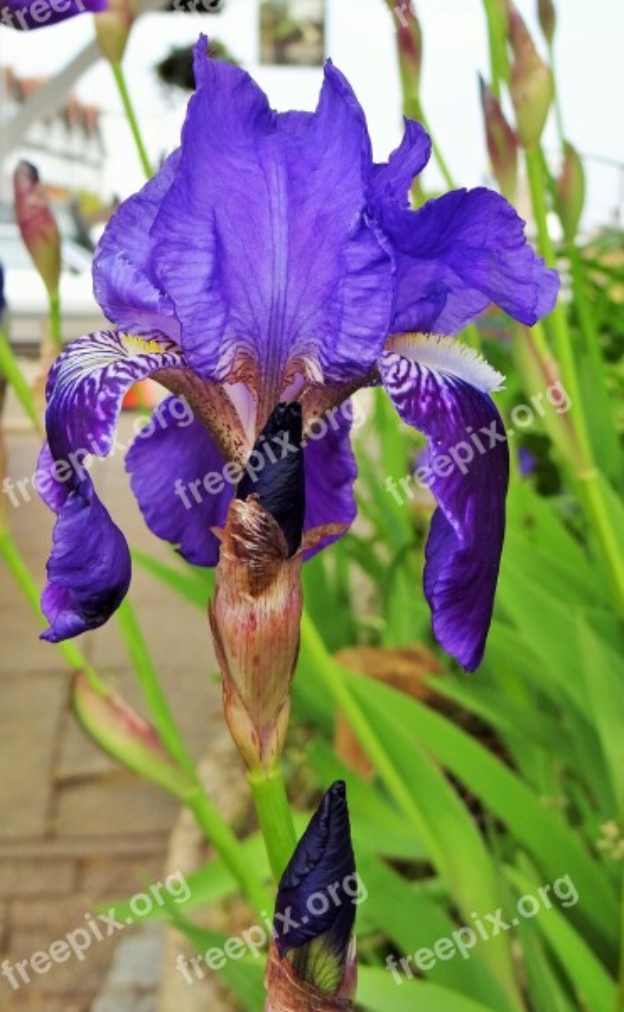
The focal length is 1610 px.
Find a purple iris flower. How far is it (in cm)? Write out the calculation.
Pixel: (284, 331)
Endpoints: (56, 640), (425, 134)
Size in the image = sqrt((425 - 56)**2 + (640 - 134)**2) = 626 px
Actual size ~ 13.4 cm
Depth = focal length * actual size / size in the image = 1610 * 13.4 / 626 = 34.5 cm
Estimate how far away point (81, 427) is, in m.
0.34
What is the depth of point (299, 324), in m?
0.35
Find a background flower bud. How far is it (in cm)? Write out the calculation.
Pixel: (37, 225)
Endpoints: (22, 161), (56, 292)
Size in the image = sqrt((56 - 22)**2 + (292 - 161)**2) = 135 px
Actual size ~ 4.6 cm
Depth = focal length * actual size / size in the image = 1610 * 4.6 / 135 = 54.9 cm
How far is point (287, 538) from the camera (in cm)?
33.1
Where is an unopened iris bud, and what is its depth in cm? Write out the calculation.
Pixel: (316, 916)
Endpoints: (304, 1011), (334, 783)
Size in the image = sqrt((334 - 304)**2 + (1011 - 783)**2) = 230 px
Actual size ~ 4.6 cm
Depth = focal length * actual size / size in the image = 1610 * 4.6 / 230 = 32.2 cm
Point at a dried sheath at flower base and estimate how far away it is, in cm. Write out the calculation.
Pixel: (263, 589)
Endpoints: (250, 768), (280, 403)
Size in the image = sqrt((280 - 250)**2 + (768 - 403)**2) = 366 px
Actual size ~ 7.6 cm
Depth = focal length * actual size / size in the image = 1610 * 7.6 / 366 = 33.4 cm
